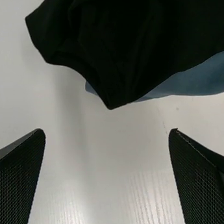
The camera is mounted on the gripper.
[request] Checking: how far is the spot at pixel (185, 174) from my camera right now? [inches] Roughly is fine.
[reply] 5 inches.
[request] For the log: distance between the black t-shirt located at (145, 19) and the spot at pixel (214, 5)? [inches] Roughly is fine.
[reply] 2 inches.
[request] Compute the depth of the black t-shirt located at (145, 19) in camera coordinates. [inches] Roughly is fine.
[reply] 8 inches.
[request] Work out which of the spot at pixel (93, 108) and the spot at pixel (184, 40) is closer to the camera.
[reply] The spot at pixel (184, 40).
[request] The spot at pixel (41, 155) is how far from the camera? [inches] Roughly is fine.
[reply] 6 inches.
[request] What's the depth of the spot at pixel (214, 5) in this frame? [inches] Roughly is fine.
[reply] 7 inches.
[request] what is distance of the spot at pixel (113, 187) to the camera
[inches] Roughly is fine.
[reply] 13 inches.
